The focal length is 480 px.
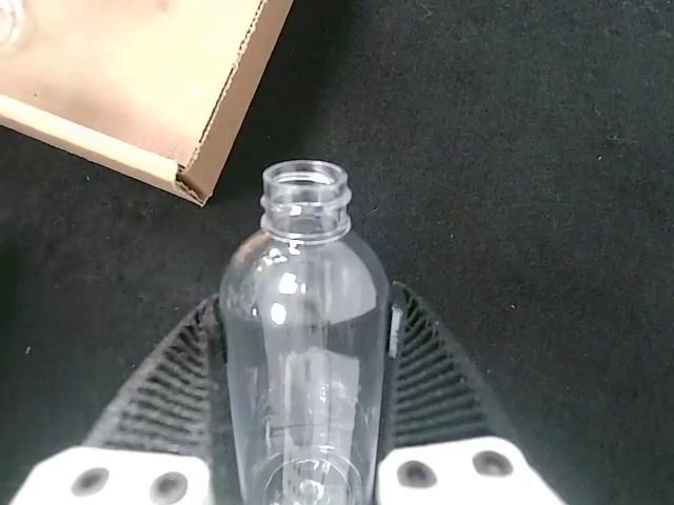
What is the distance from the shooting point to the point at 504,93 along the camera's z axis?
0.21 metres

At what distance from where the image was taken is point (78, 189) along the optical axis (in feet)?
0.65

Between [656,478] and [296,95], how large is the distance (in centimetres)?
22.3

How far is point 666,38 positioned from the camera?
21.4cm

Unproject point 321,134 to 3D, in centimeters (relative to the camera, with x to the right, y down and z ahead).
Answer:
(-0.4, -4.8, 20.5)

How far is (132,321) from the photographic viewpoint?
7.74 inches

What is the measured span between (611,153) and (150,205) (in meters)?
0.20

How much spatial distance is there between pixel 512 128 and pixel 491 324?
0.09m

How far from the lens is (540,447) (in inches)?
7.85

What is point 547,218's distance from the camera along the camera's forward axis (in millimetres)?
206

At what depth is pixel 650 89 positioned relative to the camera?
0.21 meters

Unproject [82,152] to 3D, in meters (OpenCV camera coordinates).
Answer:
(-0.088, -0.034, 0.169)

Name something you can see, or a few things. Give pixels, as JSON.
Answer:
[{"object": "clear bottle", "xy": [303, 317]}]

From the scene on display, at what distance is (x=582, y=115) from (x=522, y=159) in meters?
0.03

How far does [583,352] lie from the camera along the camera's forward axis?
0.665ft
